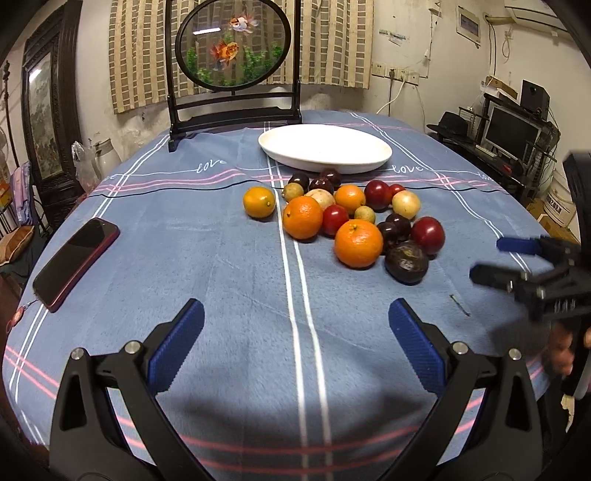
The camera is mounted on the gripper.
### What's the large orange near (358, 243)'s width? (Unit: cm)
4.4 cm

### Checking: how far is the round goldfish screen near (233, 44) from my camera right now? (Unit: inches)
16.2 in

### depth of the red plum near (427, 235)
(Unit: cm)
20.3 cm

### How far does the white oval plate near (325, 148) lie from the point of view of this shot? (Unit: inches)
17.3 in

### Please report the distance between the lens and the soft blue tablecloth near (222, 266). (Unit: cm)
20.5 cm

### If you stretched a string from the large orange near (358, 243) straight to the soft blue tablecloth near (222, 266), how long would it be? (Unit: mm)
127 mm

